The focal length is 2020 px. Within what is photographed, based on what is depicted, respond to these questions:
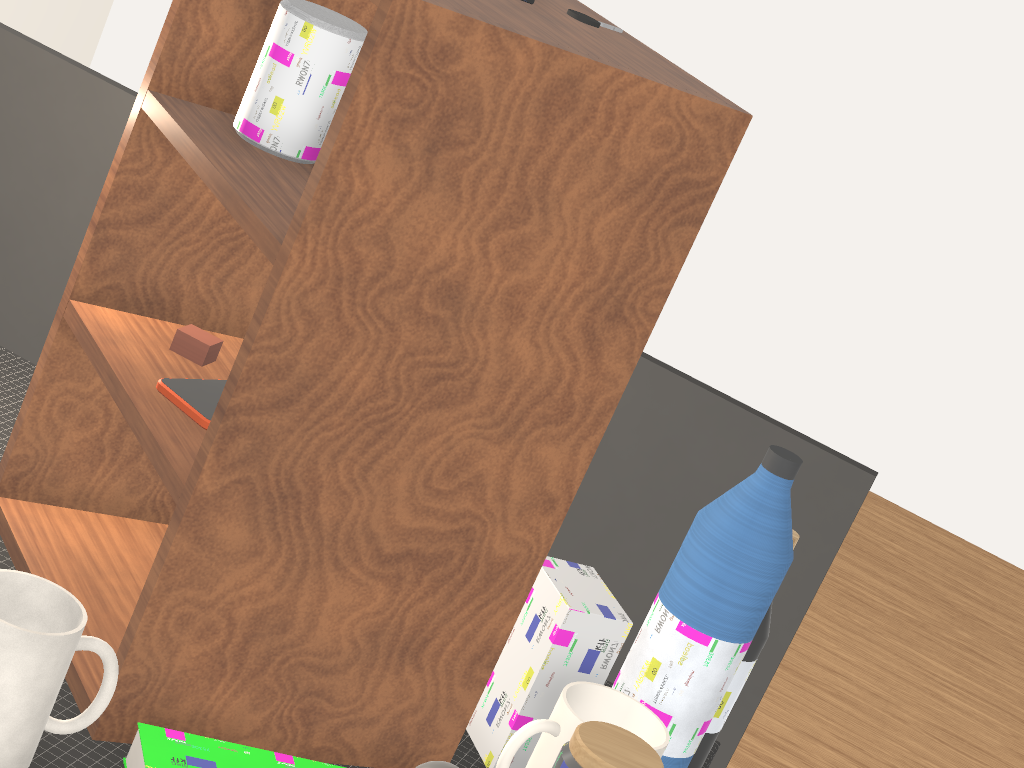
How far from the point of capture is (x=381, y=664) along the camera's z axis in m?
1.515

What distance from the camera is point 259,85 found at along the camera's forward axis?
1542 mm

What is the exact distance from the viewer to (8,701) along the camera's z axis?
1314 millimetres

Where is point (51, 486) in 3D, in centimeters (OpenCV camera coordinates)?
(-38.7, 8.6, 170.0)

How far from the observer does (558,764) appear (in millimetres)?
1455

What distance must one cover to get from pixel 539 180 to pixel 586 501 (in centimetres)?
74.0

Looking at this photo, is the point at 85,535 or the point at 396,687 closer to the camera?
the point at 396,687

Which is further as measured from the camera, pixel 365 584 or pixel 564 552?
pixel 564 552

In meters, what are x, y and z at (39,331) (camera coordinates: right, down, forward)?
(-0.521, -0.058, 2.231)

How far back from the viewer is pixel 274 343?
1.347 metres

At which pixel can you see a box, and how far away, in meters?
(548, 655), 1.593 meters

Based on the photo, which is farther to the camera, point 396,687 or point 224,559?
point 396,687

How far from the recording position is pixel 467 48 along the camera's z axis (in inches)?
51.55

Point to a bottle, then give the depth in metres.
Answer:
(713,604), 1.652 metres

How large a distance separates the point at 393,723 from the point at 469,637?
89 mm

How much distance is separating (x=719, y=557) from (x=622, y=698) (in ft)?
0.466

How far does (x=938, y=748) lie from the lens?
14.383 feet

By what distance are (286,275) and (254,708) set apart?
34.7cm

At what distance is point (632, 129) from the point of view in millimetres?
1394
